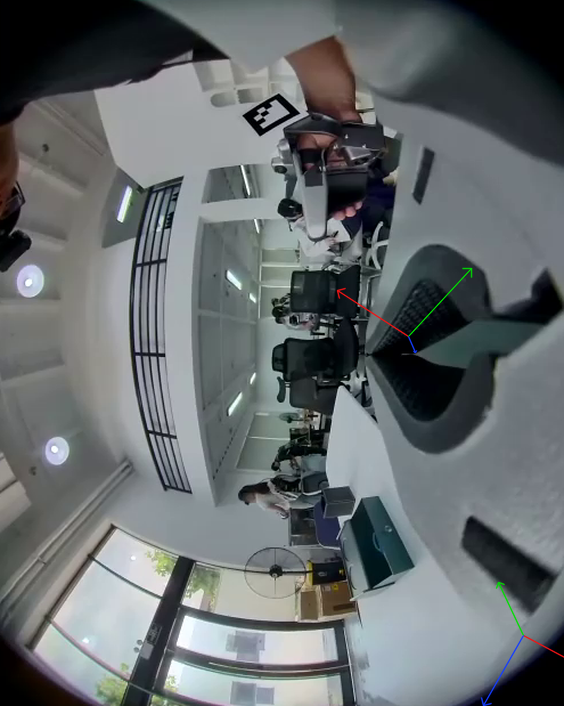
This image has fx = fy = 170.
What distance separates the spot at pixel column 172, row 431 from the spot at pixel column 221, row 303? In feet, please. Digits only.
9.7

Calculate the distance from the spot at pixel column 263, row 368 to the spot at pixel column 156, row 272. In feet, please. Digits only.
14.1

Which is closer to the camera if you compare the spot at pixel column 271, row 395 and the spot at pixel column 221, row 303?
spot at pixel column 221, row 303

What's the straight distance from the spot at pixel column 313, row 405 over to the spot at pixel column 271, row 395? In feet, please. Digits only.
13.6

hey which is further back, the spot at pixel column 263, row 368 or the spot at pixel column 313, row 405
spot at pixel column 263, row 368

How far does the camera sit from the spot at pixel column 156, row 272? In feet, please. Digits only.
7.9

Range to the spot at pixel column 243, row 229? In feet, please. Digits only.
15.8

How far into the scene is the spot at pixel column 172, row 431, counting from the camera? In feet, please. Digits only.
9.3

